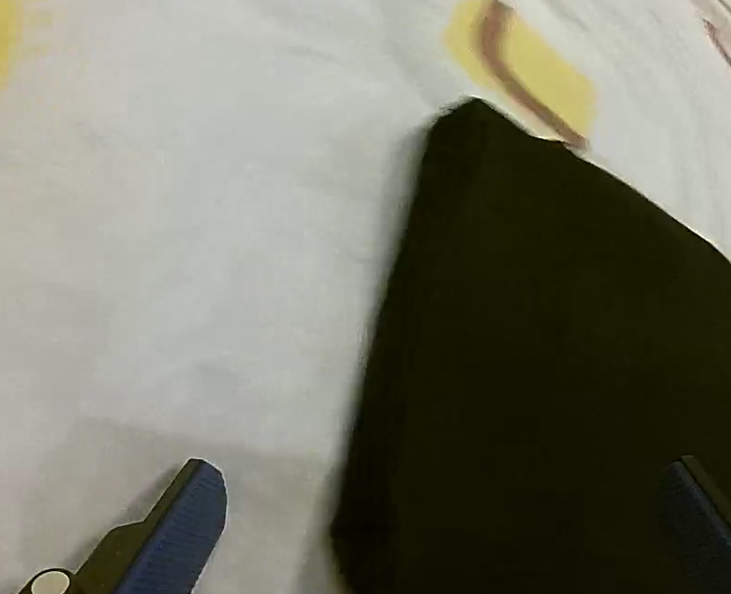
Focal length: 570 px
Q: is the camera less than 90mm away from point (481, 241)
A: Nope
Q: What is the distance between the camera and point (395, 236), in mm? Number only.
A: 163
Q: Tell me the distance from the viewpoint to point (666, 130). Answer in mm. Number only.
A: 299
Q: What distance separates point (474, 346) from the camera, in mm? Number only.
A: 143
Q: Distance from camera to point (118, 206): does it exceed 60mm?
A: Yep
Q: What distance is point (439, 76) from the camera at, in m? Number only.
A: 0.204
